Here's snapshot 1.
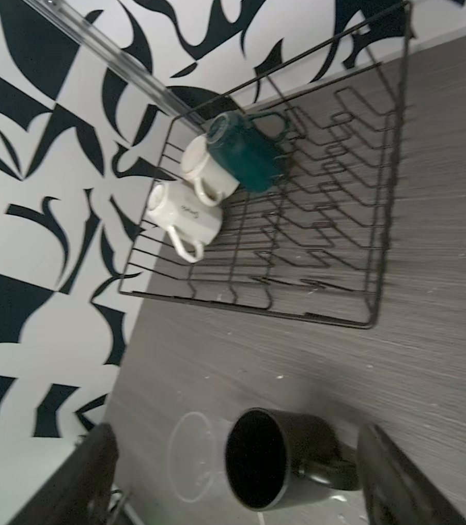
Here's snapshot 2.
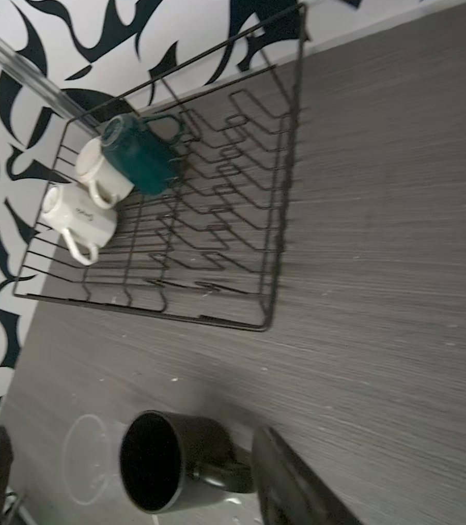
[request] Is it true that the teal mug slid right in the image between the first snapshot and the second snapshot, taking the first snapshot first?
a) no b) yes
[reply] a
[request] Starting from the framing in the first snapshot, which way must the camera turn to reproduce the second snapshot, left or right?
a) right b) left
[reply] a
